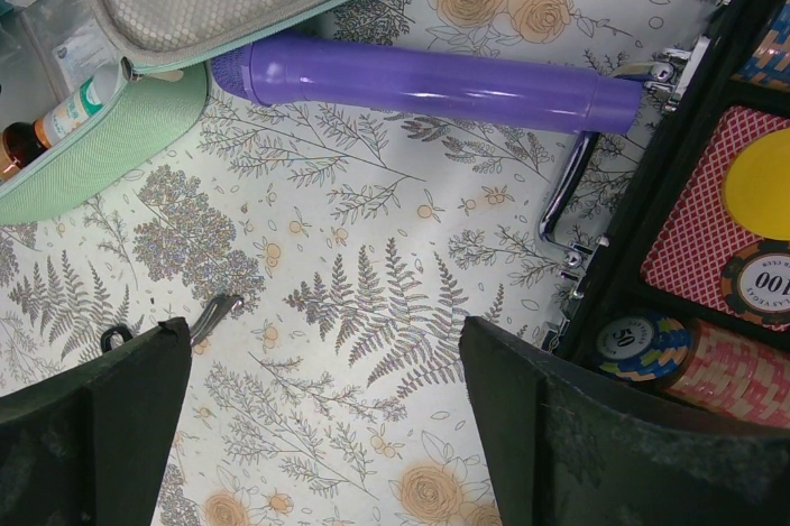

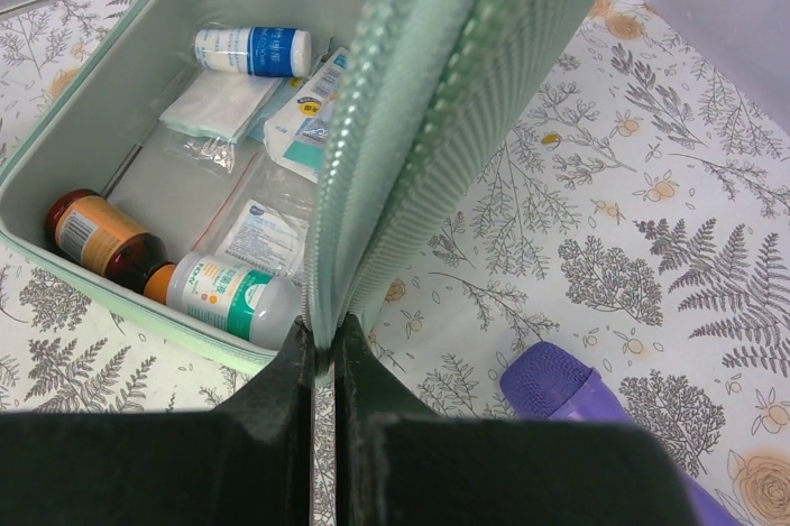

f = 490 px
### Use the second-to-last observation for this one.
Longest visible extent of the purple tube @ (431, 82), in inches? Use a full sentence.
The span of the purple tube @ (431, 82) along its longest direction is 9.0 inches.

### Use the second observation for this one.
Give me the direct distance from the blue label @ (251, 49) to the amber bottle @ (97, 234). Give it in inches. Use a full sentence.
Taking depth into account, the blue label @ (251, 49) and the amber bottle @ (97, 234) are 6.7 inches apart.

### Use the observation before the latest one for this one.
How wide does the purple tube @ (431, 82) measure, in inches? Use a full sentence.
In reality, the purple tube @ (431, 82) is 1.2 inches wide.

